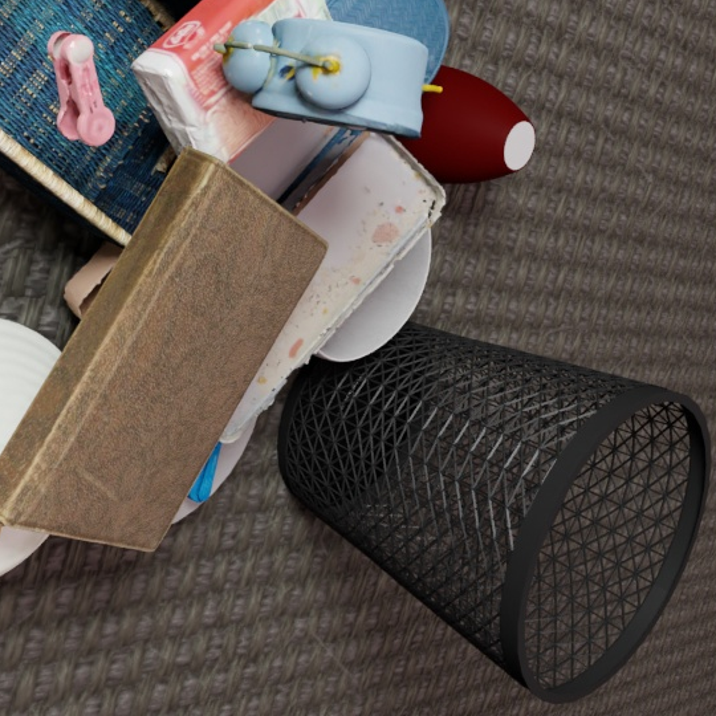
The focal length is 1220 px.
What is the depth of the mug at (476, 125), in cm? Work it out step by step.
Edge pixels: (422, 95), (530, 160)
Physical size ≈ 9.2 cm
Apparent size = sqrt((530 - 422)^2 + (160 - 95)^2) = 126 px
Depth = focal length * physical size / apparent size = 1220 * 9.2 / 126 = 89.1 cm
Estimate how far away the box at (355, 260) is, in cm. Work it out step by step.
Edge pixels: (444, 195), (218, 440)
Physical size ≈ 20.4 cm
Apparent size = sqrt((444 - 218)^2 + (440 - 195)^2) = 333 px
Depth = focal length * physical size / apparent size = 1220 * 20.4 / 333 = 74.7 cm
